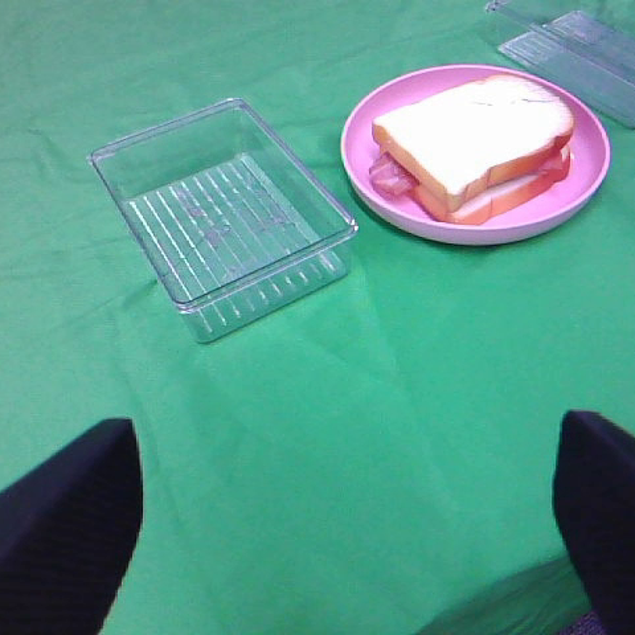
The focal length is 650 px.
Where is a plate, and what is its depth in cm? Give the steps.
Position in the image: (552, 208)
Endpoints: (341, 154), (609, 154)
Span in pixels = 609 - 341 = 268 px
Real span ≈ 20.7 cm
Depth = focal length * real span / span in pixels = 650 * 20.7 / 268 = 50.2 cm
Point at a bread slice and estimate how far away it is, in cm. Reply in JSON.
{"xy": [475, 135], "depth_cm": 49.4}
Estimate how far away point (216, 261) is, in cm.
49.2
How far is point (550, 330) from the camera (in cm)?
43.7
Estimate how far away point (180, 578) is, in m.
0.35
